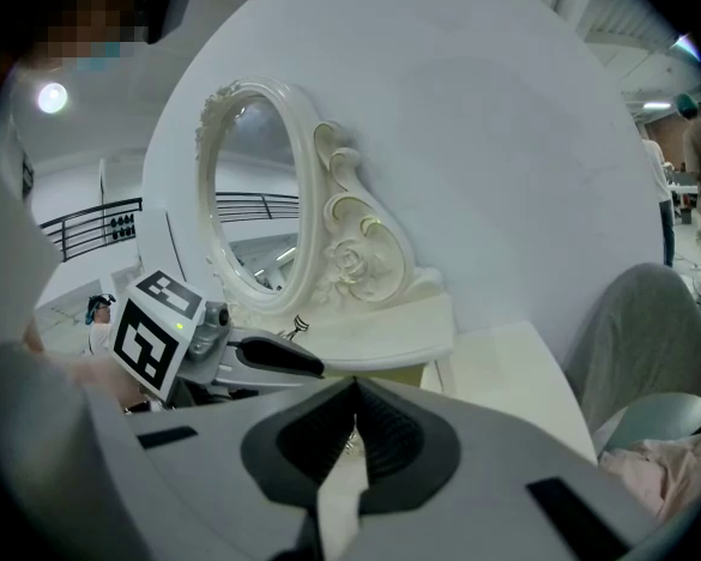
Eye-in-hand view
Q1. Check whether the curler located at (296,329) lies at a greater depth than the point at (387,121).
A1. Yes

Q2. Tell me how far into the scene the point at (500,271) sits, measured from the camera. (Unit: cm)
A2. 22.4 cm

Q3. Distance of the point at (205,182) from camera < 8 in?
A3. No

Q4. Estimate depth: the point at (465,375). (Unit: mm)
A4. 193 mm

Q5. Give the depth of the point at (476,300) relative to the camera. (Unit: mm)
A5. 252 mm

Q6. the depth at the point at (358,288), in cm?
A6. 30.8 cm

